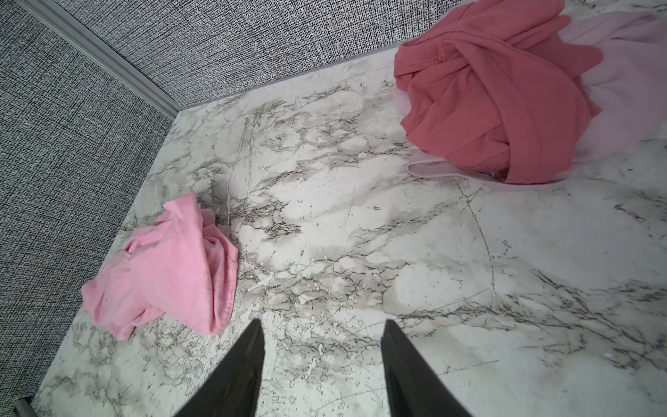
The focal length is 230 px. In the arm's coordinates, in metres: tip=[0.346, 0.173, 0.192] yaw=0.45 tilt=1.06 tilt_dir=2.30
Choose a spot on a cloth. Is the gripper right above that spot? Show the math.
Cloth: at (172, 271)
Going straight down, the gripper lands at: (400, 339)
Gap right in the image ≈ -0.299 m
Gap up in the image ≈ 0.086 m
Image right, in the arm's axes = (cos(yaw), sin(yaw)) = (cos(0.45), sin(0.45)) = (0.900, 0.435)
Image up, in the arm's axes = (-sin(yaw), cos(yaw)) = (-0.435, 0.900)
Move = gap right × image right + gap up × image up = -0.299 × (0.900, 0.435) + 0.086 × (-0.435, 0.900) = (-0.307, -0.053) m
Target = tip + move = (0.346, 0.173) + (-0.307, -0.053) = (0.039, 0.120) m
Length of the move = √((-0.307)² + (-0.053)²) = 0.312 m
Lined up (within 0.02 m)? 0.312 ≥ 0.02, so no
